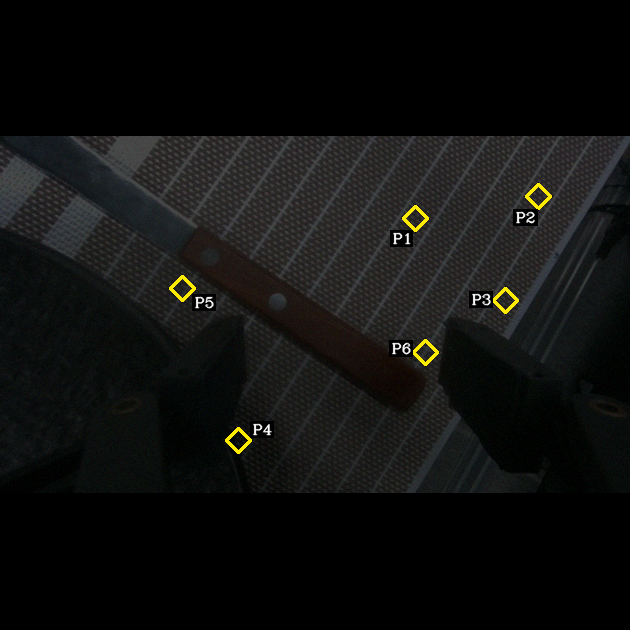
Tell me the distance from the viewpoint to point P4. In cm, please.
12.2 cm.
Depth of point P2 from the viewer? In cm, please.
13.3 cm.
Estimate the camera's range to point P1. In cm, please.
12.7 cm.
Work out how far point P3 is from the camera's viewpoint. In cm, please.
13.2 cm.
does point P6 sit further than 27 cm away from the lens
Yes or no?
No.
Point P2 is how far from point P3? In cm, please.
4.6 cm.
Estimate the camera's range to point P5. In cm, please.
11.7 cm.
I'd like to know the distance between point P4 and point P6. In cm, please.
8.0 cm.
